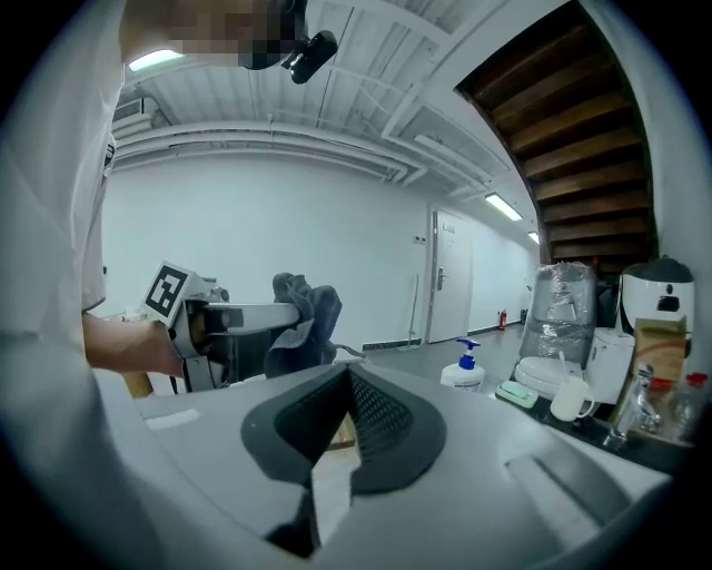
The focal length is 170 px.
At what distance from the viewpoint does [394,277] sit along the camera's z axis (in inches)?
82.34

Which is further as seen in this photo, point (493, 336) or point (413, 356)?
point (493, 336)

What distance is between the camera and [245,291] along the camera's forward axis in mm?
1569

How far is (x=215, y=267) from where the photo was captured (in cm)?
146.3

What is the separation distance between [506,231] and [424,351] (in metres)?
3.56

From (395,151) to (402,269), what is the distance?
139.3cm

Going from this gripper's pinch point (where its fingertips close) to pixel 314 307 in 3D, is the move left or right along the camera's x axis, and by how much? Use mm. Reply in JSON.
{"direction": "left", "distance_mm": 39}

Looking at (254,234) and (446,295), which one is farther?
(446,295)

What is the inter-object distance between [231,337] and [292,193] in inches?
75.72

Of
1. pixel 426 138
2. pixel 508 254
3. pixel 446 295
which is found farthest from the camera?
pixel 508 254

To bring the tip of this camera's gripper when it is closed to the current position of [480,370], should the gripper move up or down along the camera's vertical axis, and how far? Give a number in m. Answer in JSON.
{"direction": "down", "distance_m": 0.117}

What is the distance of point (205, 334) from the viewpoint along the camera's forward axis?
0.504 feet

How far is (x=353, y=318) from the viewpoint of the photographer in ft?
6.32

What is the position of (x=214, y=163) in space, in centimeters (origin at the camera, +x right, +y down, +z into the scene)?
(-162.7, -138.8, 138.5)

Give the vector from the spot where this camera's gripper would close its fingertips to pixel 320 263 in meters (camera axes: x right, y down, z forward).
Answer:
(-0.346, -0.254, 1.706)

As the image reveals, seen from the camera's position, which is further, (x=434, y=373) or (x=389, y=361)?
(x=389, y=361)

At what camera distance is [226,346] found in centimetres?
18.0

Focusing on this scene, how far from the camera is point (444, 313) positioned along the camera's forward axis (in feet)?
7.71

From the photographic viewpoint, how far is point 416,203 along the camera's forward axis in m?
2.21

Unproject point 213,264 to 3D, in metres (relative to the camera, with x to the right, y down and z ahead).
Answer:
(-1.459, -0.180, 1.455)

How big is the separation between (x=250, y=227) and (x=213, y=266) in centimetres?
57.4

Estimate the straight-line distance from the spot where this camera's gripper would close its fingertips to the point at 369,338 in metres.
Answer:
2.01

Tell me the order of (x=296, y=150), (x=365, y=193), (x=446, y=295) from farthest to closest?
(x=446, y=295) → (x=365, y=193) → (x=296, y=150)

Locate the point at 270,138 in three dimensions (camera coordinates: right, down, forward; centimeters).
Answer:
(-82.5, -143.5, 128.7)

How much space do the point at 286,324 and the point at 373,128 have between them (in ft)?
7.15

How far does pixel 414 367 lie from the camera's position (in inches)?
63.34

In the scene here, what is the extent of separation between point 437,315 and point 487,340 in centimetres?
117.2
